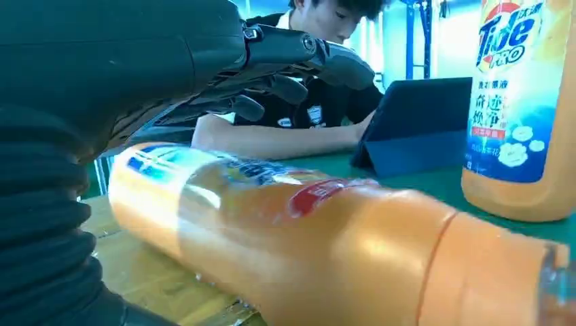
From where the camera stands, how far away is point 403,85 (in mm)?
322

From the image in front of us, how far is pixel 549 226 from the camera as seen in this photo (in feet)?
0.70

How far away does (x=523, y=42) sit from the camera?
0.20 m

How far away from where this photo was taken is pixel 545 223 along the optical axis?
0.22 m
